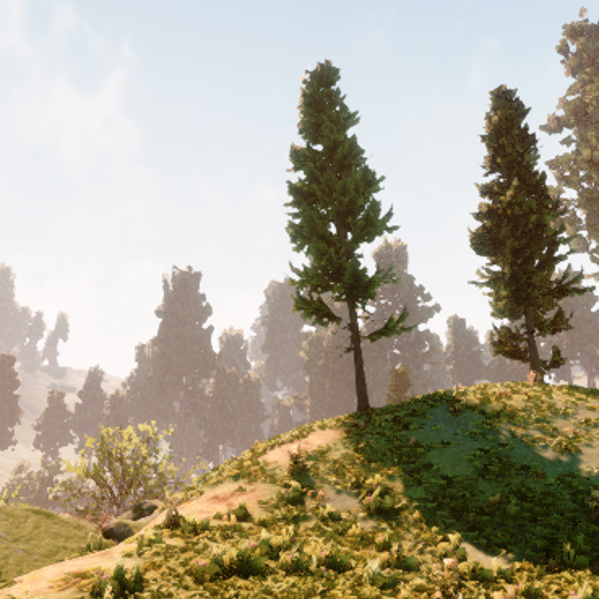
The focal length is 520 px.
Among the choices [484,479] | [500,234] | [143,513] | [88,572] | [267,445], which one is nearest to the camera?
[88,572]

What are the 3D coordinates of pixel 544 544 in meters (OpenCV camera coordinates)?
(5.27, 5.19, 10.86)

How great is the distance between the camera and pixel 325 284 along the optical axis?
2206 cm

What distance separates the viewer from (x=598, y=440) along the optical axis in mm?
15171

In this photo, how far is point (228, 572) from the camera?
27.4ft

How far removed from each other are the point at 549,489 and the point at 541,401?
5587mm

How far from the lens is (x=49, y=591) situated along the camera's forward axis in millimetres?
7966

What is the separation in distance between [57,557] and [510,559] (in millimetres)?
9834

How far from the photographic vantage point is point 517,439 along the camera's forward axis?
51.8ft

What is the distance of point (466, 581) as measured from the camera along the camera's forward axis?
8.89 meters

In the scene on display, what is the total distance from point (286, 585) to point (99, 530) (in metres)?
9.07

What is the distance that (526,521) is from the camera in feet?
39.4

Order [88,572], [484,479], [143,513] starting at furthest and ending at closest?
[143,513], [484,479], [88,572]

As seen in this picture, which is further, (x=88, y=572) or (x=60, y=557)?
(x=60, y=557)

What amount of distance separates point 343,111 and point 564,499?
57.7ft

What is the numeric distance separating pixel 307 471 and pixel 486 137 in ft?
68.1

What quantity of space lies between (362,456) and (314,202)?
1194 cm

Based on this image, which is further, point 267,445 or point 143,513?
point 267,445

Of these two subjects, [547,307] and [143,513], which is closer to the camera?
[143,513]

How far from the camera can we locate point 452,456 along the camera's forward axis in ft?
49.9

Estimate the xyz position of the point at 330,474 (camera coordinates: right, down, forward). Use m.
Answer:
(0.96, 4.91, 14.83)

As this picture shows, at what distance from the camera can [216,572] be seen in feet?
26.8

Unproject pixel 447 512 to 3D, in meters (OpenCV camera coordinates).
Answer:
(3.74, 5.25, 12.85)
